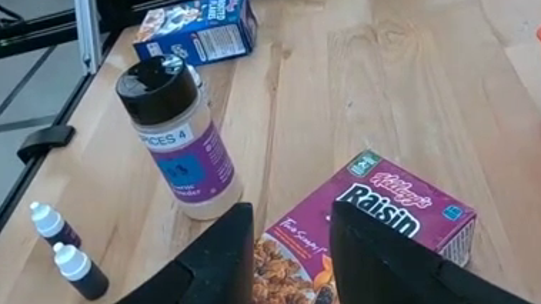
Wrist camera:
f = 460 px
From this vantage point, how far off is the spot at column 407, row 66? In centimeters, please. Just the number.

39.4

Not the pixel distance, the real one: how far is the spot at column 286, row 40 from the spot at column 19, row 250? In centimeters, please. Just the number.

31.5

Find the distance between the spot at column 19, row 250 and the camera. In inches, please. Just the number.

13.9

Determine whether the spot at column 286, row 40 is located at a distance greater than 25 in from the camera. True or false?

False.

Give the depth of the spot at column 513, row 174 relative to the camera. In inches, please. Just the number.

11.3

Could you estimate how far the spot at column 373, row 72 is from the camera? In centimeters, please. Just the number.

40.0

